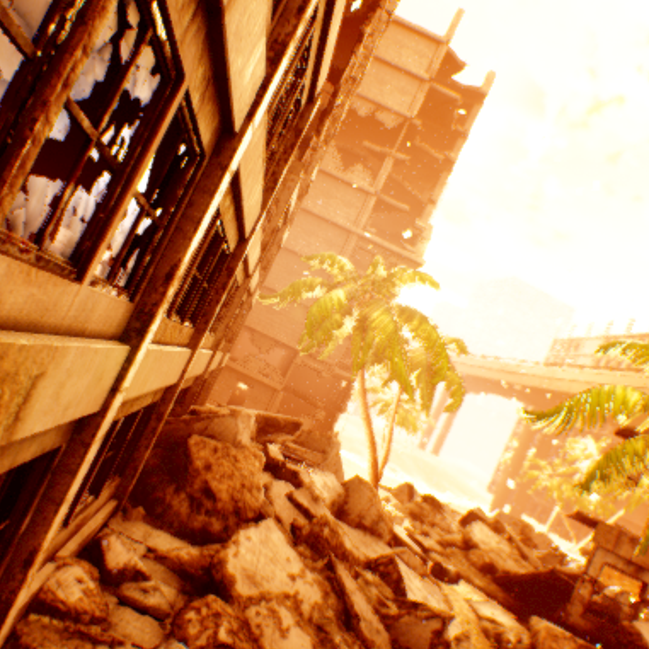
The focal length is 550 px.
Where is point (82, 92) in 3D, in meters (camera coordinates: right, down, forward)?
(-3.24, -3.08, 6.89)

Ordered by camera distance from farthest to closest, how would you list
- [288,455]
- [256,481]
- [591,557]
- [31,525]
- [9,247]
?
[591,557] → [288,455] → [256,481] → [31,525] → [9,247]

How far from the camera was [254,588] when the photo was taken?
8342 millimetres

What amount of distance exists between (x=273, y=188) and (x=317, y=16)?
136 inches

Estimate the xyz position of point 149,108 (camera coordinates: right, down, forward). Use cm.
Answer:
(-118, -144, 351)

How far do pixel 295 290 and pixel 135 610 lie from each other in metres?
18.7

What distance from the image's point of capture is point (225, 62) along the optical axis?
3.98 m

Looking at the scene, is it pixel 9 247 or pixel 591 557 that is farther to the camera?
pixel 591 557

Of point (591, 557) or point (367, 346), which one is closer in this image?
point (591, 557)

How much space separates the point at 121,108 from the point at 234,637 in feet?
23.3

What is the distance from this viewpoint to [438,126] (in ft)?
150

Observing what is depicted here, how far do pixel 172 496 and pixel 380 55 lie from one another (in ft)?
125

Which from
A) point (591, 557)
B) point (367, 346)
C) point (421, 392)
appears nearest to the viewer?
point (591, 557)

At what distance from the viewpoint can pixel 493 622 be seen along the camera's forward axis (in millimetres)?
16059

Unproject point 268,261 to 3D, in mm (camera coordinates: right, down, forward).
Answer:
(-2236, -2363, 20337)

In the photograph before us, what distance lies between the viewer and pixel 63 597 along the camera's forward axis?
631cm

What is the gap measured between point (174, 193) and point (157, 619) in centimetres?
594

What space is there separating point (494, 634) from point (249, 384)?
25.2 m

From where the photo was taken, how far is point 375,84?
40.6m

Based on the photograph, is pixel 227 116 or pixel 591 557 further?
pixel 591 557

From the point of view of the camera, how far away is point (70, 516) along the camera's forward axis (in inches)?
265

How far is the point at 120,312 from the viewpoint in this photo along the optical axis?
463 cm

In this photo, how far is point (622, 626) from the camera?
15.7 m
